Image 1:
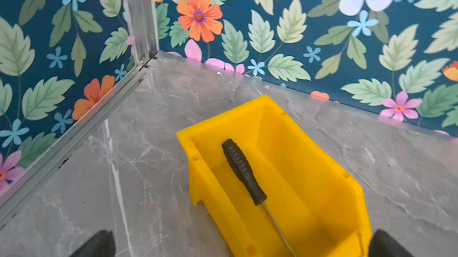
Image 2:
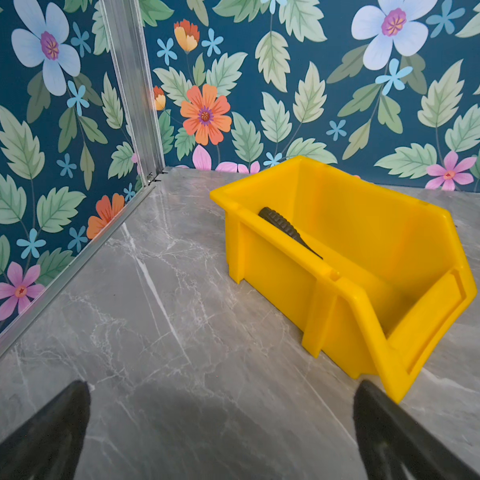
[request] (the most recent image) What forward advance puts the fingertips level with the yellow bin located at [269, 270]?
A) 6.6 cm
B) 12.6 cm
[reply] B
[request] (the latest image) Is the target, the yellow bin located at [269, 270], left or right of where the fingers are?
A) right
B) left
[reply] A
